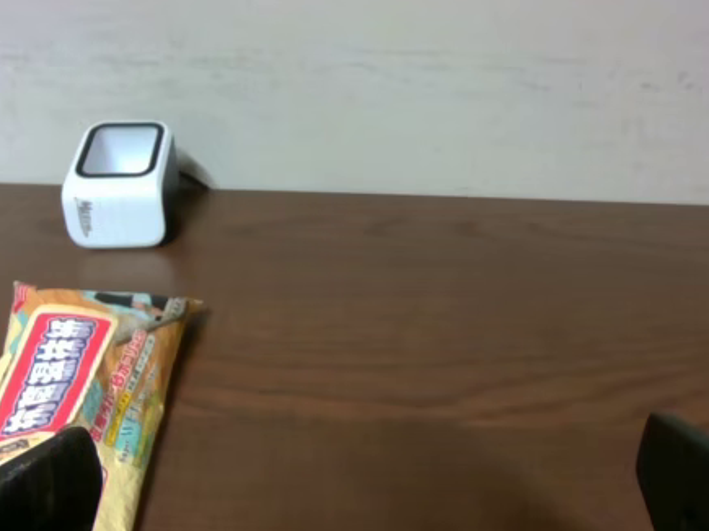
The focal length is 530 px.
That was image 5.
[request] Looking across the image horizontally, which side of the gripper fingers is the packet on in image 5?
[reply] left
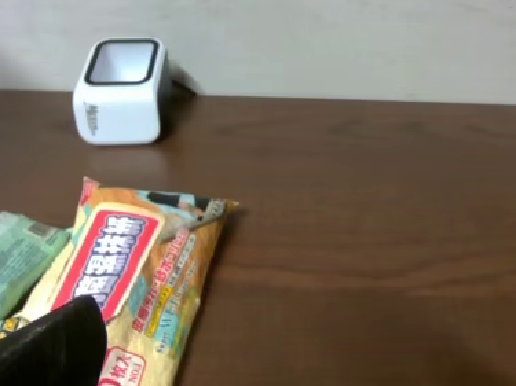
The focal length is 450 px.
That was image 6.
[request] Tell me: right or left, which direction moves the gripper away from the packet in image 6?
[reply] right
